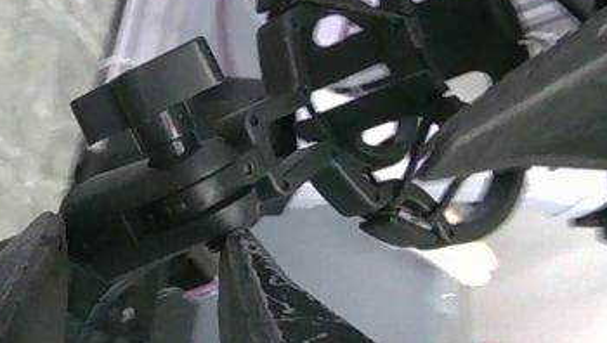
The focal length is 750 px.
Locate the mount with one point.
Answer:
(373, 56)

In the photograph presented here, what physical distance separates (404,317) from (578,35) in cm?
70.5

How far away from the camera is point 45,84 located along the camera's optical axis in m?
0.50

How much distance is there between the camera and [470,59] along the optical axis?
18.9cm

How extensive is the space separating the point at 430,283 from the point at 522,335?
776mm

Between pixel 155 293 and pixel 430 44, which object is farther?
pixel 155 293

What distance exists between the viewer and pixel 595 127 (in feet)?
0.54

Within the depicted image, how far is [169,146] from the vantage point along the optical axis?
0.16 meters

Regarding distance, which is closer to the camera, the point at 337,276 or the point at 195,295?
the point at 195,295

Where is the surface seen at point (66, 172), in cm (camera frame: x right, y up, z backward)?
(-16.1, -0.1, -49.2)

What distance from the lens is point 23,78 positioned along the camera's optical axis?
47.9cm

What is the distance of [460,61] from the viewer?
0.620 feet

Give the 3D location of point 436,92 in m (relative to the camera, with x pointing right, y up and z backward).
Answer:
(0.030, 0.019, -0.185)

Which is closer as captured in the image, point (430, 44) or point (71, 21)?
point (430, 44)

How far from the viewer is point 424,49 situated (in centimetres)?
18.7

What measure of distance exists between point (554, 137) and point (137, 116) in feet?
0.28

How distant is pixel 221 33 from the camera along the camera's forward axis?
68.2cm
